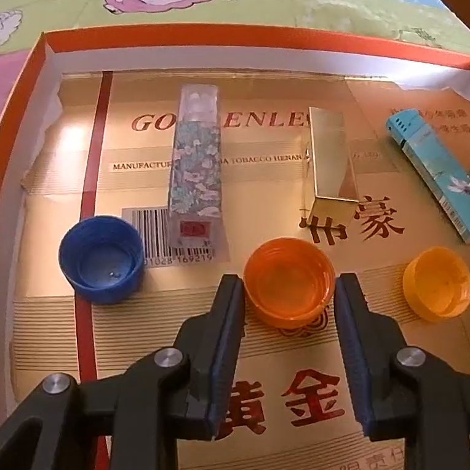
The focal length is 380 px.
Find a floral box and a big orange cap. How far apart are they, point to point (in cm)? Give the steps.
Floral box: pixel (197, 176), depth ≈ 13.6 cm
Big orange cap: pixel (290, 279), depth ≈ 12.5 cm
Gap across the image ≈ 4.9 cm
Depth gap = 13.6 − 12.5 = 1.1 cm
Distance = √(gap across the image² + depth gap²) = √(4.9² + 1.1²) = 5.0 cm
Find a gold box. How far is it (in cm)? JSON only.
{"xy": [332, 167], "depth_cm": 15.5}
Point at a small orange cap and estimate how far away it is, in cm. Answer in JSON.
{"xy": [438, 284], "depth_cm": 14.6}
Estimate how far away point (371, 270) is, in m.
0.151
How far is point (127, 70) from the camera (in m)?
0.194
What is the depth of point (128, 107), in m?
0.181
